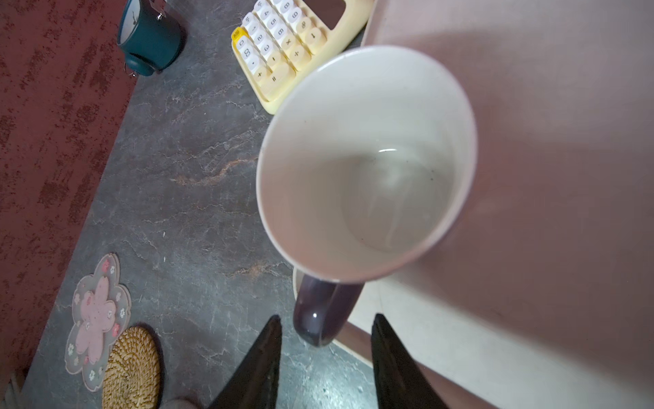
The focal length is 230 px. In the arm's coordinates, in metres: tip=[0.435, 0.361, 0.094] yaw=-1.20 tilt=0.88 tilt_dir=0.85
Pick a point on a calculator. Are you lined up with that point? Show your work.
Calculator: at (291, 34)
Spot straight below the gripper: (322, 329)
Offset right in the picture ≈ -0.052 m
Offset up in the picture ≈ 0.218 m
Picture right, in the arm's axes = (cos(yaw), sin(yaw)) = (cos(-1.20), sin(-1.20)) = (0.362, -0.932)
Picture up, in the arm's axes = (-sin(yaw), cos(yaw)) = (0.932, 0.362)
Move = offset right × picture right + offset up × picture up = -0.052 × (0.362, -0.932) + 0.218 × (0.932, 0.362) = (0.184, 0.127) m
Target = tip + move = (0.435, 0.361) + (0.184, 0.127) = (0.619, 0.488) m
Length of the move = √(0.184² + 0.127²) = 0.224 m
Lined up (within 0.02 m)? 0.224 ≥ 0.02, so no
